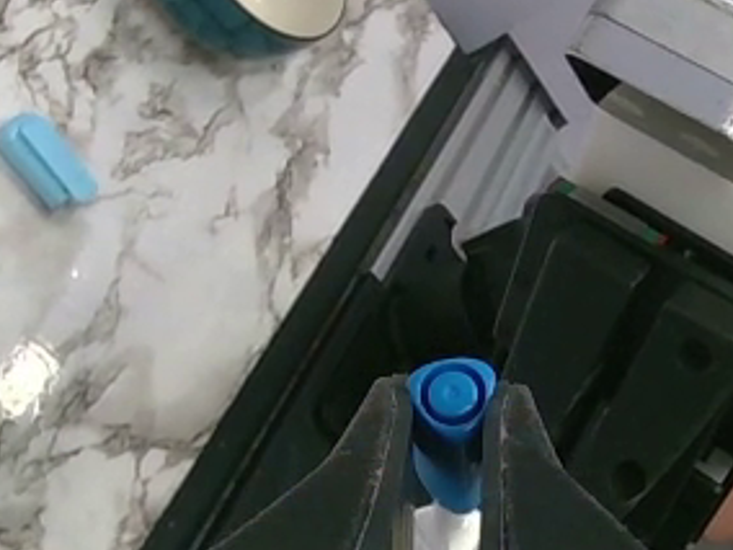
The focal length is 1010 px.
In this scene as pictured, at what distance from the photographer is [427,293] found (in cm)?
59.9

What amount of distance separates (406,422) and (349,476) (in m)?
0.021

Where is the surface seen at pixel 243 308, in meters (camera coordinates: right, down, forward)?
(-0.062, 0.017, 0.536)

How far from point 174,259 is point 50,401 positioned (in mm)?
100

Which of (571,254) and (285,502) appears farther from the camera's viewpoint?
(571,254)

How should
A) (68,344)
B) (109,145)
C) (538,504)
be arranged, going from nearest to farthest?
(538,504) → (68,344) → (109,145)

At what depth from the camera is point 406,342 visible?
59.7 centimetres

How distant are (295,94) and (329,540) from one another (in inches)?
21.51

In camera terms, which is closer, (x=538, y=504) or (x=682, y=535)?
(x=538, y=504)

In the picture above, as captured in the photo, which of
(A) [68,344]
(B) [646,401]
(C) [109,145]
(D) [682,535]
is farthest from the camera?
(C) [109,145]

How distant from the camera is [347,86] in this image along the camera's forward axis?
2.156 feet

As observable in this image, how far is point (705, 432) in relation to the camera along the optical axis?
8.71 inches

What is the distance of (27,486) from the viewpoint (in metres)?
0.424

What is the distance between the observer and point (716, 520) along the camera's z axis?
81.5 cm

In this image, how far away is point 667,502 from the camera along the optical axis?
240 mm

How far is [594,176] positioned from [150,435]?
296 millimetres

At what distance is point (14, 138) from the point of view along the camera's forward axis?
17.82 inches

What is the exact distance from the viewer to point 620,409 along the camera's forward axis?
219mm

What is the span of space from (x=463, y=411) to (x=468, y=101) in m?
0.652

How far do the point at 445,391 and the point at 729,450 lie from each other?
144 millimetres

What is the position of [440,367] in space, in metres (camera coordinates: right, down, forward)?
(0.010, 0.013, 0.139)

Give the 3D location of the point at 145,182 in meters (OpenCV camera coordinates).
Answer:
(-0.106, -0.046, 0.513)

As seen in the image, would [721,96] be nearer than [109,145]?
Yes
